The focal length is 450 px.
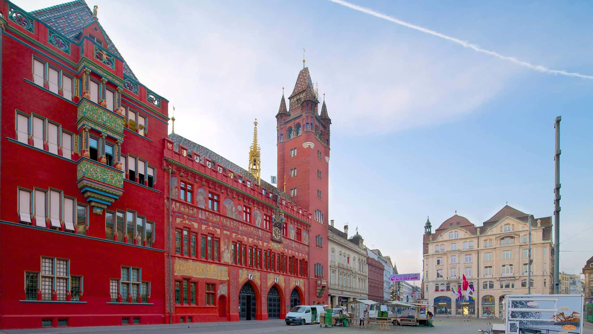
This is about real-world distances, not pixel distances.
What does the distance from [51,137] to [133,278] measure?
9.40 metres

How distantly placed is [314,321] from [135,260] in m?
19.1

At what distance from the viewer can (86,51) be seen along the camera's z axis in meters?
24.3

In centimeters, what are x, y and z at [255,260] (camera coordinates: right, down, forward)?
(-372, 851, 4097)

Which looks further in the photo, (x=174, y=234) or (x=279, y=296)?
(x=279, y=296)

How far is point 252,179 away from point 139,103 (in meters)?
22.2

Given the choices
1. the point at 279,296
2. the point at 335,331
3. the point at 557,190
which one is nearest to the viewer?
the point at 557,190

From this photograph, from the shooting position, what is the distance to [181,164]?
3192 cm

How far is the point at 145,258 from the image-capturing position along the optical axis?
2764cm

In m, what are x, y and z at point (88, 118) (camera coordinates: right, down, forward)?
(-10.85, -2.53, 23.48)

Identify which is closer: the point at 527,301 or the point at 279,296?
the point at 527,301

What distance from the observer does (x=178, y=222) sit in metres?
31.2

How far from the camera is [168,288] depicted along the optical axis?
96.4 ft

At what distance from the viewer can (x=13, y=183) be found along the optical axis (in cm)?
2038

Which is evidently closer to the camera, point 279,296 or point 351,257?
point 279,296

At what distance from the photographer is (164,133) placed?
31125 mm

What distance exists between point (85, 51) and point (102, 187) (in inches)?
293

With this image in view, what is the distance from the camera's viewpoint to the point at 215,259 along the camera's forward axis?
3494 centimetres

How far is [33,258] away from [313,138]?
134ft

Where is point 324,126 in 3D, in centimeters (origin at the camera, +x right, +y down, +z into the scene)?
(387, -573, 6312)

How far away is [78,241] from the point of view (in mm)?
22938

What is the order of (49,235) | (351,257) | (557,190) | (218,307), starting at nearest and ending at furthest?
(557,190) → (49,235) → (218,307) → (351,257)

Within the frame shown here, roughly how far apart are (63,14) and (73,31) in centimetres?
169
